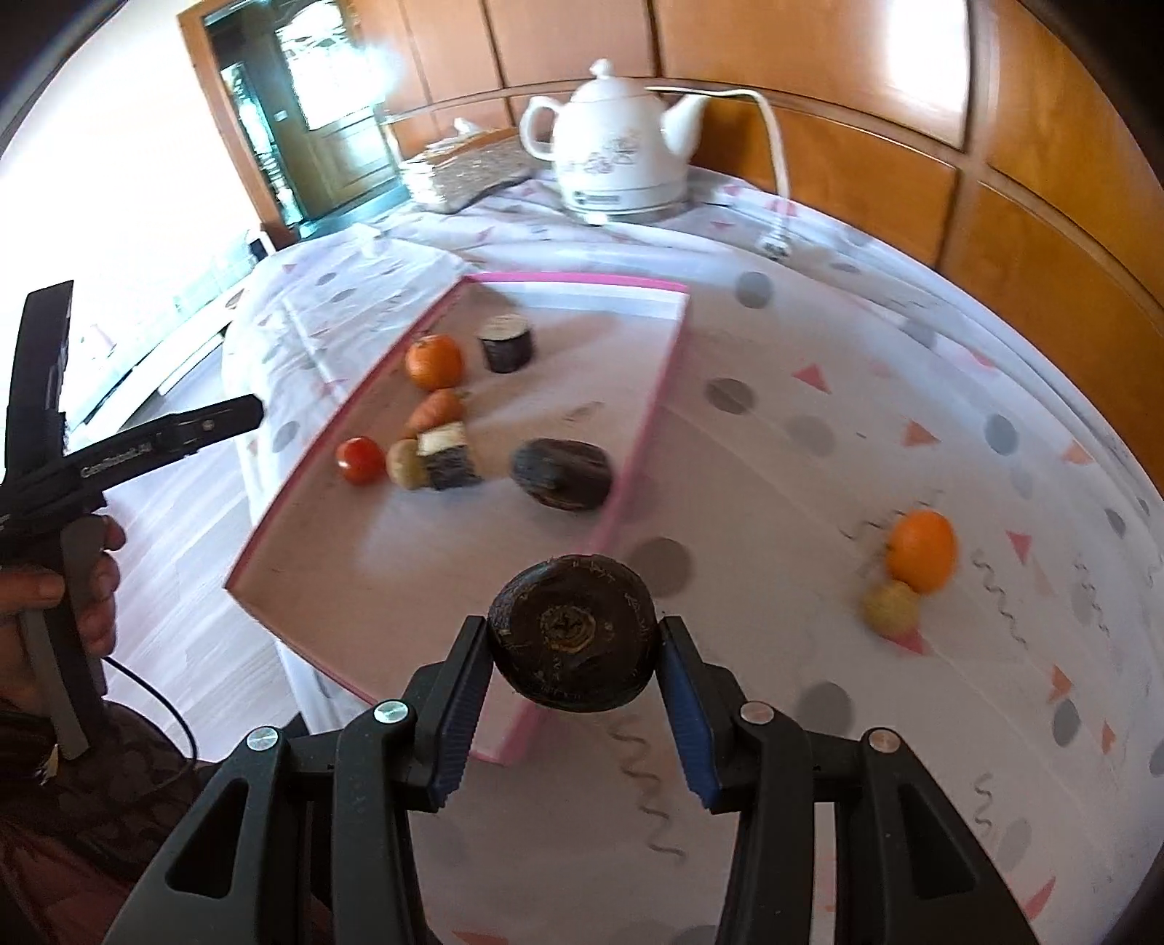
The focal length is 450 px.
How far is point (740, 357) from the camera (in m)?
0.27
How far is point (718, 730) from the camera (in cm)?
7.1
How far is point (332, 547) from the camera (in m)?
0.23
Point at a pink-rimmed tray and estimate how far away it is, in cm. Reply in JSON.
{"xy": [369, 578], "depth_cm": 21.9}
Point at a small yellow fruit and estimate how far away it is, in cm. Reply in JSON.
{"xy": [891, 615], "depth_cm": 15.9}
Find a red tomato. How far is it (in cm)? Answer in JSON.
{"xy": [357, 457], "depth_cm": 24.0}
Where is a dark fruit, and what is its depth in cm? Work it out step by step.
Location: (572, 624)
Opposite edges: (493, 653), (655, 617)
Apparent size = √((655 − 493)² + (653 − 617)²) = 166 px
Actual size ≈ 4.2 cm
Distance from the camera = focal length × actual size ÷ apparent size = 450 × 4.2 ÷ 166 = 11.4 cm
